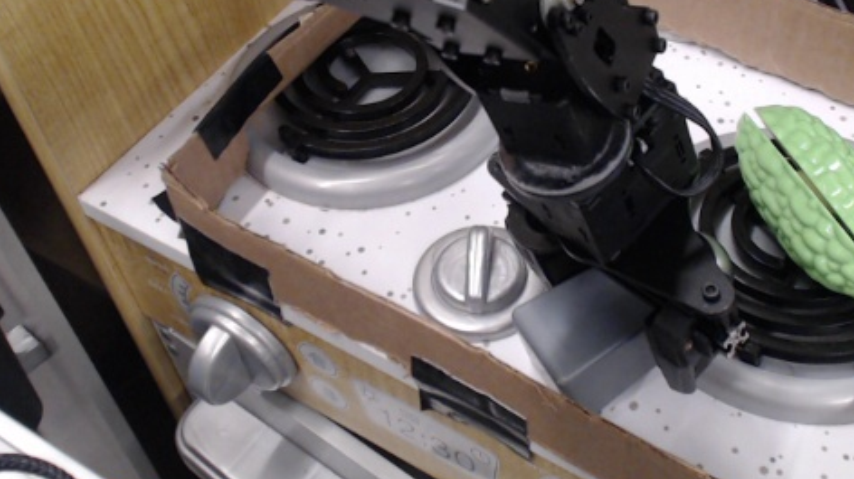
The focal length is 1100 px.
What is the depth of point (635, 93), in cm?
30.3
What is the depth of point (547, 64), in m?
0.291
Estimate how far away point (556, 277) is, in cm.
39.8
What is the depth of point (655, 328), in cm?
34.0
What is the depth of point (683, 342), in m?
0.336
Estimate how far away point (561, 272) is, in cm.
39.9
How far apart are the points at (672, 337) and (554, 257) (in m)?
0.067
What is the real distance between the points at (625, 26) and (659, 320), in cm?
10.2
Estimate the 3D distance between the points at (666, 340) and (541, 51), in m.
0.119
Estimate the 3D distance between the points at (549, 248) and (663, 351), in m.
0.058
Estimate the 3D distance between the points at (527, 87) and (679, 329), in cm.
9.9
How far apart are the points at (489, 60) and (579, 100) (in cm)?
2.8
